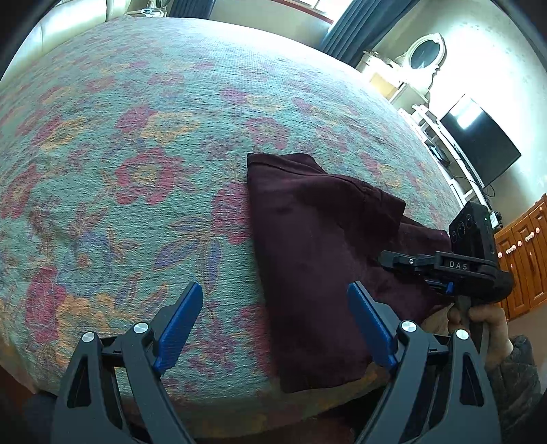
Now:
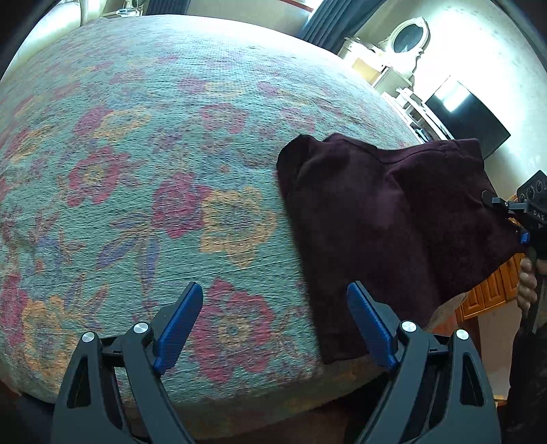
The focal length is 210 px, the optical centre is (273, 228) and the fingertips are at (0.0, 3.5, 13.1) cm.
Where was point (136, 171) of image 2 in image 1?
[191, 176]
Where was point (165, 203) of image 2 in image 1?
[224, 210]
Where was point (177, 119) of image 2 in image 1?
[226, 129]
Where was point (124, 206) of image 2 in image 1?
[182, 209]
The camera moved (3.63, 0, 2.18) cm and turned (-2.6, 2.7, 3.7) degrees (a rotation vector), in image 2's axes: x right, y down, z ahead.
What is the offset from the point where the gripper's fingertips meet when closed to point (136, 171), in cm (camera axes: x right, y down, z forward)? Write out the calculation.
Match in image 1: (191, 176)
Lens distortion: too large to triangulate
Estimated depth: about 15.8 cm
Right of the camera: about -12.7 cm
Down from the camera: about -5.3 cm
From the fingertips = (right, down, depth) - fingertips = (-12.7, -5.3, 15.8) - (0.0, 3.5, 13.1) = (-12.7, -8.8, 2.7) cm
Is that point where the fingertips would close? no
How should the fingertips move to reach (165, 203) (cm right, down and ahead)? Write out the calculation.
Match in image 1: (224, 210)
Lens distortion: too large to triangulate
Estimated depth: about 15.5 cm
Right of the camera: about -8.9 cm
Down from the camera: about -2.1 cm
From the fingertips = (right, down, depth) - fingertips = (-8.9, -2.1, 15.5) - (0.0, 3.5, 13.1) = (-8.9, -5.6, 2.4) cm
Is that point where the fingertips would close? no
